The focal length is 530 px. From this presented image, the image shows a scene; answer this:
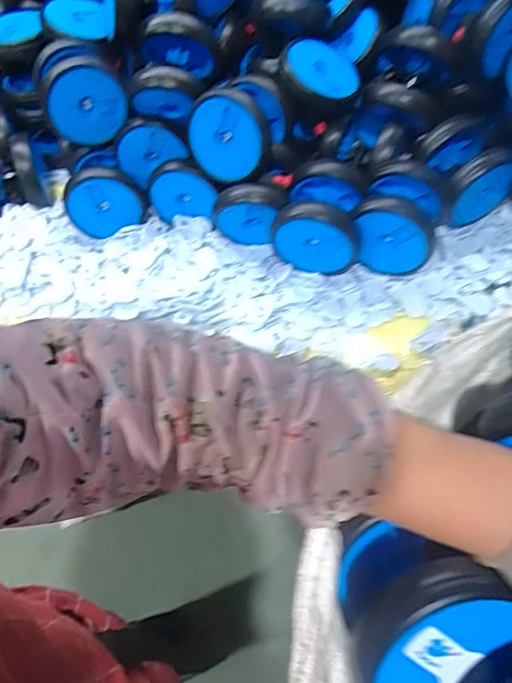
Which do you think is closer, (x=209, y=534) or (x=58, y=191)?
(x=58, y=191)

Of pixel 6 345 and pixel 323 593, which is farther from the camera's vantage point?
pixel 323 593

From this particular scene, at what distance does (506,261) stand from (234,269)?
1.401 ft

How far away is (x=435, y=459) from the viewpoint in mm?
265

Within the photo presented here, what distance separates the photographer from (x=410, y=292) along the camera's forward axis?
2.663 ft

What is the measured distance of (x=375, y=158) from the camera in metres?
0.85

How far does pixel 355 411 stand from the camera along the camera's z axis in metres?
0.27

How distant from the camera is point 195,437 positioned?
0.845 feet

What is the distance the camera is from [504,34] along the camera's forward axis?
0.78 meters

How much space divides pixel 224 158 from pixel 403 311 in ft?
1.16

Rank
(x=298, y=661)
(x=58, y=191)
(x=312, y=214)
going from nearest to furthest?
(x=298, y=661) → (x=312, y=214) → (x=58, y=191)

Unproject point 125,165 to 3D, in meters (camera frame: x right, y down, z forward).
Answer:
(-0.218, -0.294, 0.876)

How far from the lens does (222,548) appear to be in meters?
1.28

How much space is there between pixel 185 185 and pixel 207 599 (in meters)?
0.92

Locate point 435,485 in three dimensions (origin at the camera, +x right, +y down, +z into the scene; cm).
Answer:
(9.0, 7.3, 26.5)

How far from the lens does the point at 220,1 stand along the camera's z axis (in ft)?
2.97

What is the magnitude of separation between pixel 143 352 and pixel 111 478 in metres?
0.07

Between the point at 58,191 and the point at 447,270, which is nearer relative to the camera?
the point at 447,270

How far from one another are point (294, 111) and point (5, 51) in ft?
1.72

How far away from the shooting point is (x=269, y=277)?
827 mm

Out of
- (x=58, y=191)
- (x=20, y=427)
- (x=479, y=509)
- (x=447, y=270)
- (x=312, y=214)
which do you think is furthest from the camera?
(x=58, y=191)

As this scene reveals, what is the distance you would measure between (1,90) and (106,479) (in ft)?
3.25

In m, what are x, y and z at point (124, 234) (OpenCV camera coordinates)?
(-0.221, -0.179, 0.884)
